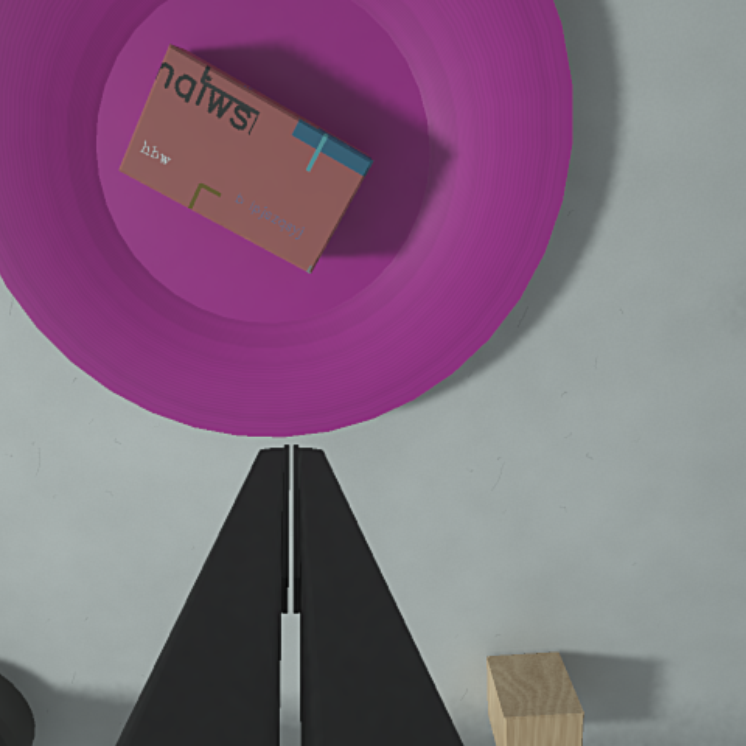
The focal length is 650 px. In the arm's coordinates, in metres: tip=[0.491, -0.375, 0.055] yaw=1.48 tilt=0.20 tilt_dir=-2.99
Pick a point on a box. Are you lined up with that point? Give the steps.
Box: at (243, 159)
Going straight down, the gripper lands at: (306, 303)
Offset right in the image ≈ -0.019 m
Offset up in the image ≈ 0.051 m
Image right, in the arm's axes = (cos(yaw), sin(yaw)) = (cos(1.48), sin(1.48)) = (0.091, 0.996)
Image up, in the arm's axes = (-sin(yaw), cos(yaw)) = (-0.996, 0.091)
Move = offset right × image right + offset up × image up = -0.019 × (0.091, 0.996) + 0.051 × (-0.996, 0.091) = (-0.053, -0.014) m
New position = tip + move = (0.491, -0.375) + (-0.053, -0.014) = (0.438, -0.389) m
Distance to move = √((-0.053)² + (-0.014)²) = 0.055 m
Lined up (within 0.02 m)? 0.055 ≥ 0.02, so no
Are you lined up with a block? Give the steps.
Block: at (532, 701)
Going straight down, the gripper lands at: (306, 303)
Offset right in the image ≈ 0.099 m
Offset up in the image ≈ -0.167 m
Image right, in the arm's axes = (cos(yaw), sin(yaw)) = (cos(1.48), sin(1.48)) = (0.091, 0.996)
Image up, in the arm's axes = (-sin(yaw), cos(yaw)) = (-0.996, 0.091)
Move = offset right × image right + offset up × image up = 0.099 × (0.091, 0.996) + (-0.167) × (-0.996, 0.091) = (0.175, 0.083) m
New position = tip + move = (0.491, -0.375) + (0.175, 0.083) = (0.666, -0.292) m
Distance to move = √(0.175² + 0.083²) = 0.194 m
Lined up (within 0.02 m)? 0.194 ≥ 0.02, so no
